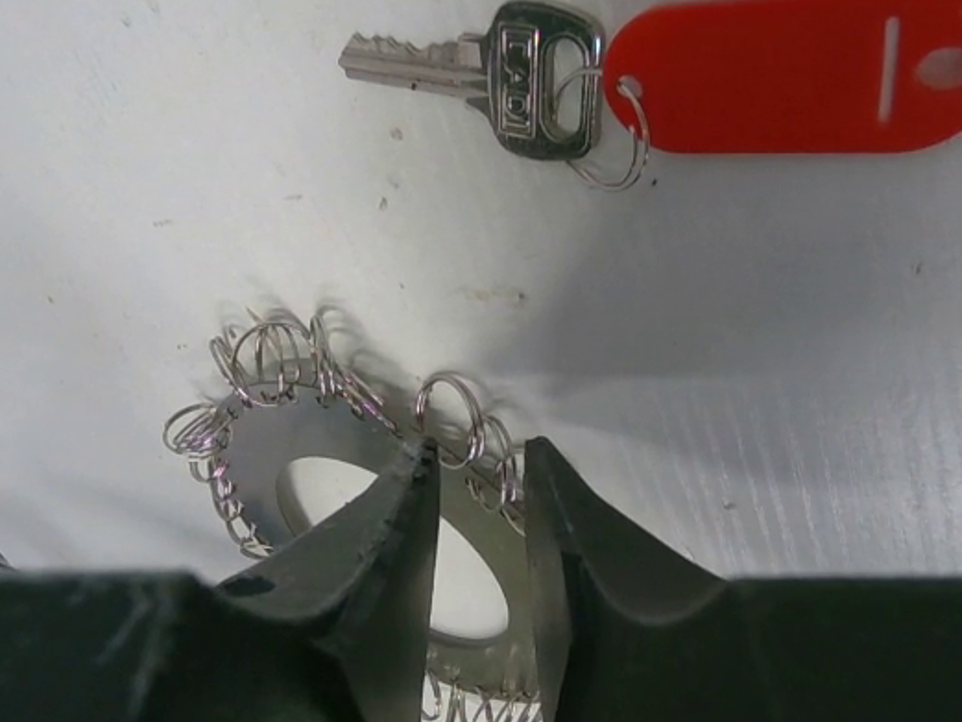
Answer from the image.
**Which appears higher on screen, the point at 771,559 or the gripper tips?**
the gripper tips

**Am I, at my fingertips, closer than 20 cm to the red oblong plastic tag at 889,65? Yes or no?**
yes

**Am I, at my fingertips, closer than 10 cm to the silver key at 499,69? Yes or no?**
yes

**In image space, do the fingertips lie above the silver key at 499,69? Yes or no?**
no

